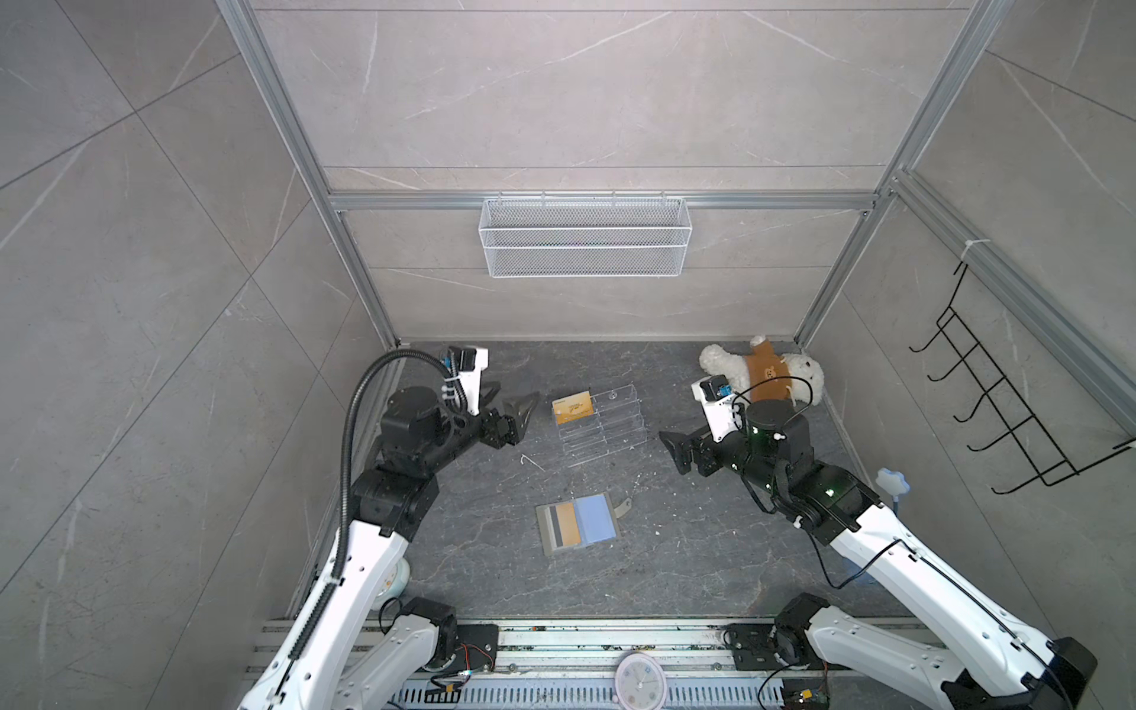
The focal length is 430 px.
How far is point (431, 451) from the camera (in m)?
0.540
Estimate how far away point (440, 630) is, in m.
0.643
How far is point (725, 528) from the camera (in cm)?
89.0
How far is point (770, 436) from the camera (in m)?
0.527
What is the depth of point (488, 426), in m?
0.592
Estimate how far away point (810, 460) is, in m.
0.542
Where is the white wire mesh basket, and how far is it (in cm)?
(535, 243), 90.0 cm
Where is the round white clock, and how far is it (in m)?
(641, 679), 0.702 m
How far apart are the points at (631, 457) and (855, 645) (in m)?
0.521
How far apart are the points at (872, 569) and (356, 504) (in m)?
0.574
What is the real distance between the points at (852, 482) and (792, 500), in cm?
7.3
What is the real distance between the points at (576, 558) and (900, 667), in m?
0.514
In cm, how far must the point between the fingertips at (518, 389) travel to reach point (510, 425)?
9.9
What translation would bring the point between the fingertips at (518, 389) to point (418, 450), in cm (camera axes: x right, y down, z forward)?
-9.3, 6.7, -17.6
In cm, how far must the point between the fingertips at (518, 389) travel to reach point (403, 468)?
22.1
